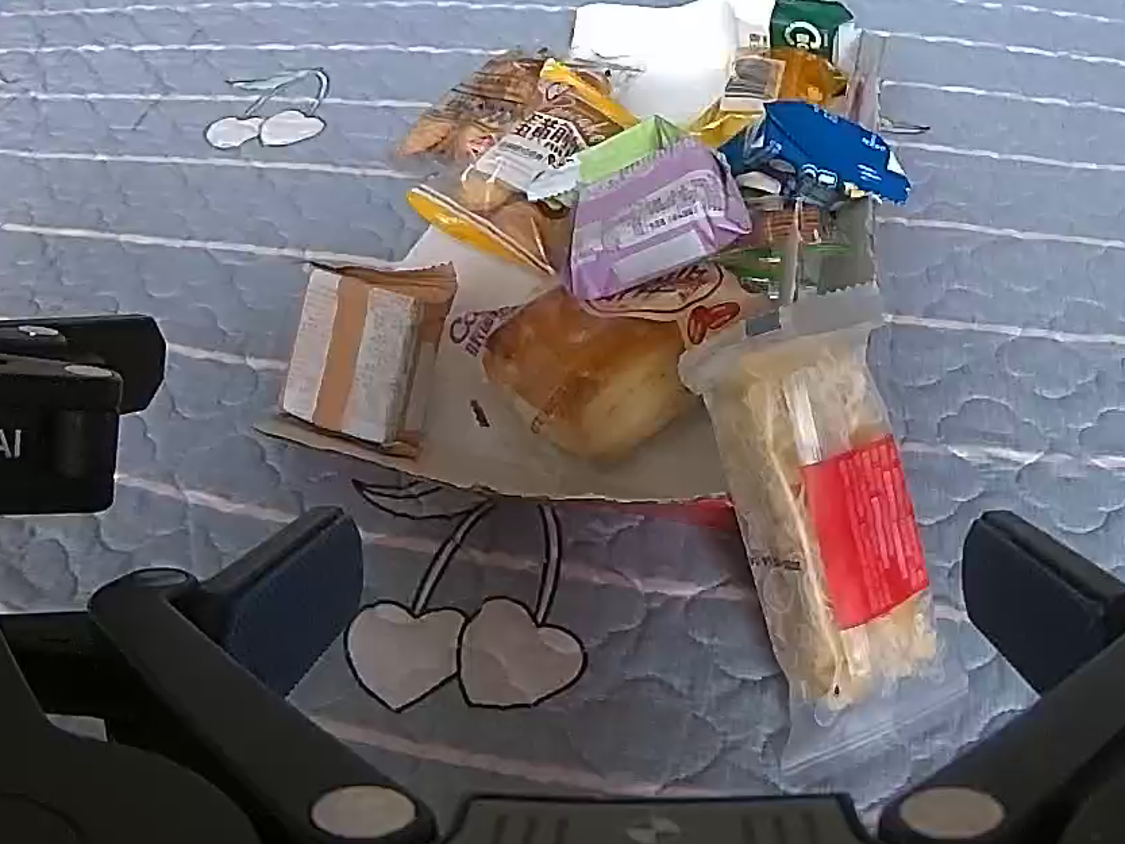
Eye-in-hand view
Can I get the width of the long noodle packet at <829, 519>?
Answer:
3.8 centimetres
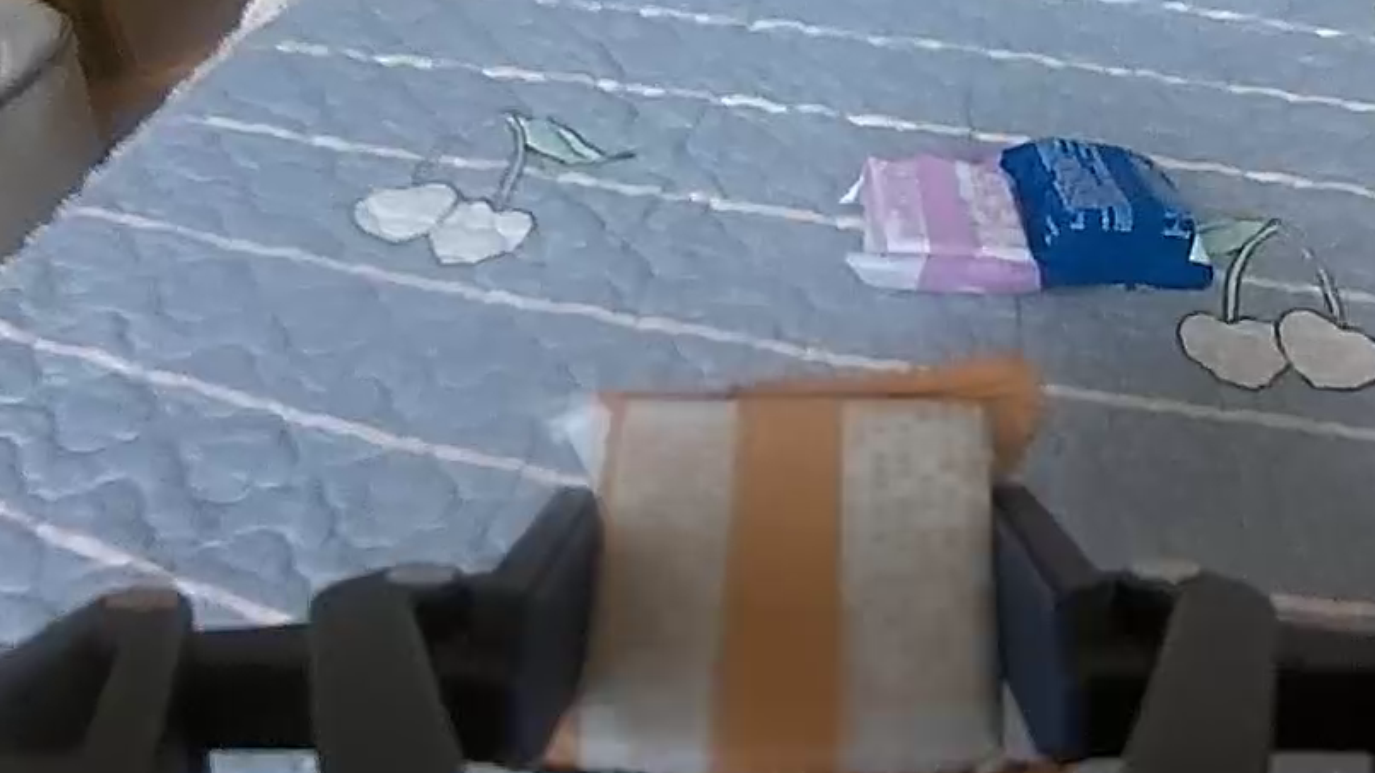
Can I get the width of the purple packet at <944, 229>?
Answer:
4.8 centimetres
